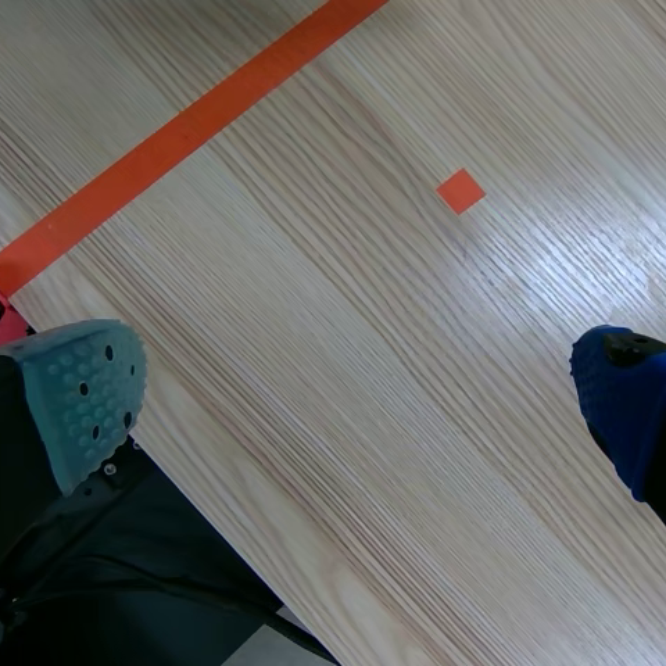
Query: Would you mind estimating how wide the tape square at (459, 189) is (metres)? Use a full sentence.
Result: Side to side, the width of the tape square at (459, 189) is about 0.021 metres.
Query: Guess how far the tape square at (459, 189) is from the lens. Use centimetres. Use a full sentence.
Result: The camera sees the tape square at (459, 189) at a depth of 29.6 centimetres.
